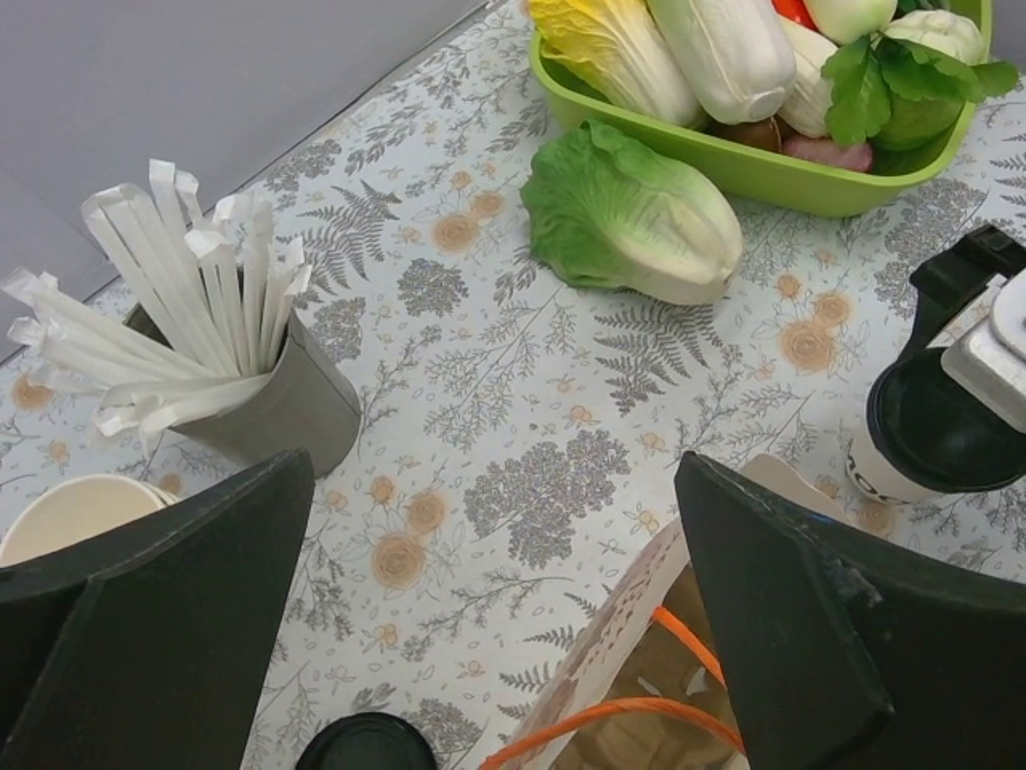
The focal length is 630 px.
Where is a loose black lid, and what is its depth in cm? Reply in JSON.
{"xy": [366, 741], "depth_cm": 40.7}
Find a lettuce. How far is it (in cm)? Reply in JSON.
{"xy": [642, 209], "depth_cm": 46.4}
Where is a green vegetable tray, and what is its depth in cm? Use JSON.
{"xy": [722, 161], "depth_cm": 50.2}
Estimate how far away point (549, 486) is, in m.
0.480
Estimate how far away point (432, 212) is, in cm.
57.6
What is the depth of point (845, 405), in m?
0.489
